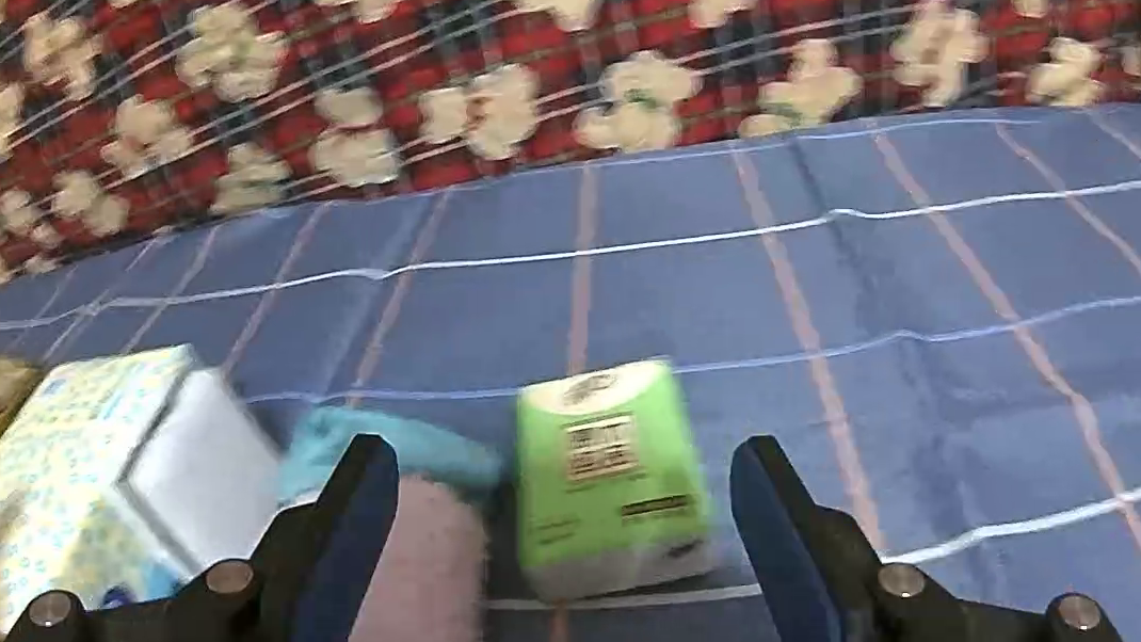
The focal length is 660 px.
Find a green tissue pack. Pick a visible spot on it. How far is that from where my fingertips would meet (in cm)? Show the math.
Where the fingertips would meet: pixel (566, 457), depth ~ 12.9 cm
Green tissue pack: pixel (615, 508), depth ~ 16.1 cm
Forward = object depth - fingertip depth = 16.1 - 12.9 = 3.2 cm
Right of the fingertips ~ 1.3 cm
Down from the fingertips ~ 2.3 cm
Total distance = sqrt(forward**2 + right**2 + down**2) = sqrt(3.2**2 + 1.3**2 + 2.3**2) = 4.1 cm
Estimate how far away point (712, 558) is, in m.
0.167
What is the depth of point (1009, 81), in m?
0.355
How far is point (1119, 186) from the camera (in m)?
0.268
